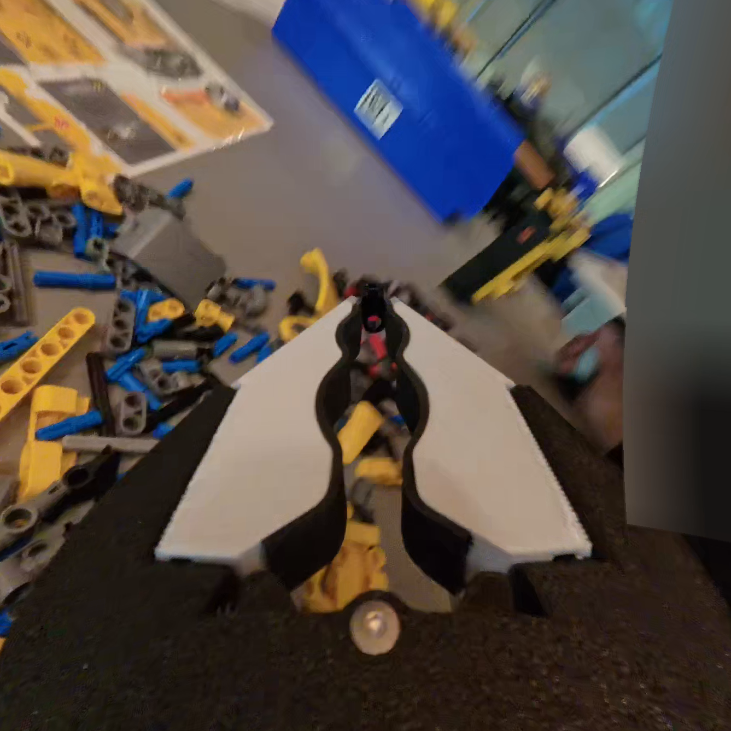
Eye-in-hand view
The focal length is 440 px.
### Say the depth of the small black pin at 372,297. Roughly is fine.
Approx. 14 cm.

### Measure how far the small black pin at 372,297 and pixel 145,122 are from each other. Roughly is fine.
Approx. 19 cm.

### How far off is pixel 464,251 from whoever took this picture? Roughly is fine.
Approx. 50 cm.

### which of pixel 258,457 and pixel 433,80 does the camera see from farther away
Pixel 433,80.

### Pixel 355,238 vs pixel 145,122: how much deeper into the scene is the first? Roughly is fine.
Approx. 9 cm.

